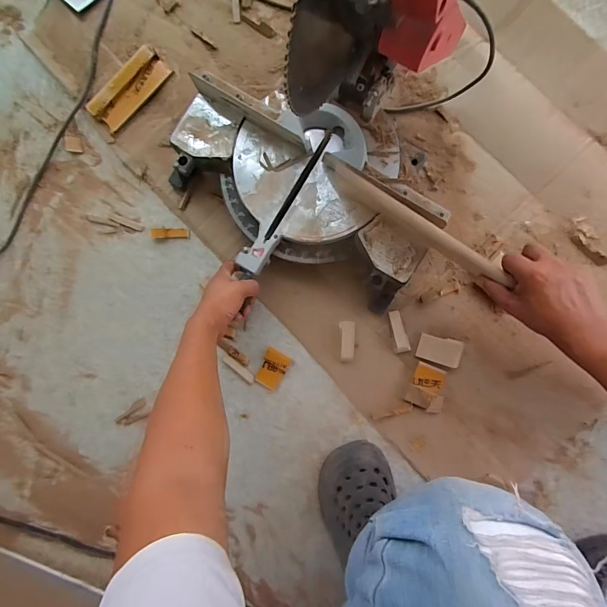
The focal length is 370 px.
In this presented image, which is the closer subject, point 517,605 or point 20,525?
point 517,605

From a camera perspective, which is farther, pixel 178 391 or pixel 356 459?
pixel 356 459

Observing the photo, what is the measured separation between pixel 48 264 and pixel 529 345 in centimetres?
85.4

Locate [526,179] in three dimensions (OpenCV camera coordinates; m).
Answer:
(0.381, -0.212, 0.634)

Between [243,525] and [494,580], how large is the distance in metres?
0.536

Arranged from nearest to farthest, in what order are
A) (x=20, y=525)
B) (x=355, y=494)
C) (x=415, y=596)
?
1. (x=415, y=596)
2. (x=355, y=494)
3. (x=20, y=525)

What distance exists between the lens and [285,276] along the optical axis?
0.638 metres

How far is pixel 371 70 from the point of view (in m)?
0.516

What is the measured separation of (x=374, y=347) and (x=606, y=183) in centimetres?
45.3

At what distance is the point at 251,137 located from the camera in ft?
1.914

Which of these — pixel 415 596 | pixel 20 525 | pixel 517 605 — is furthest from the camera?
pixel 20 525

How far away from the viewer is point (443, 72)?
2.078 ft

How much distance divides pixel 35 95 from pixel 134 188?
10.20 inches

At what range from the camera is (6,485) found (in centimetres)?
69.8

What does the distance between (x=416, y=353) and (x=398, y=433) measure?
0.456 ft

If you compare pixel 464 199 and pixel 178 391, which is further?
pixel 464 199

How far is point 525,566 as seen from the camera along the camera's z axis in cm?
21.2

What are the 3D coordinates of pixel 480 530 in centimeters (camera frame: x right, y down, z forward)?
(10.8, 13.9, 22.7)

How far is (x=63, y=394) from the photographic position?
26.53 inches

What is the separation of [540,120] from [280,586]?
2.925ft

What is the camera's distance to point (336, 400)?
649 millimetres

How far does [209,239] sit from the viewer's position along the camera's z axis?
66.7 cm

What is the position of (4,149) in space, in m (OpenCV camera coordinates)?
(-0.554, -0.286, 0.686)
